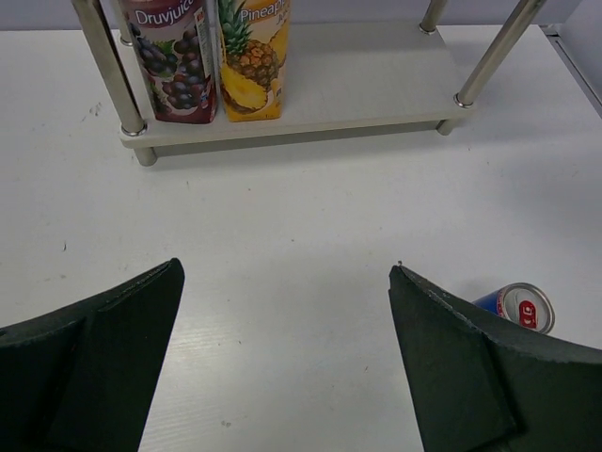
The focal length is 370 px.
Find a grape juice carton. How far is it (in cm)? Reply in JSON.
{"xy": [170, 28], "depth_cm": 33.1}
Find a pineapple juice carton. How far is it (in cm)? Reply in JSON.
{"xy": [251, 27], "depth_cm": 34.7}
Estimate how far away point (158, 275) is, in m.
0.126
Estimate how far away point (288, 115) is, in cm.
48.4
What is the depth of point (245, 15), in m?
0.336
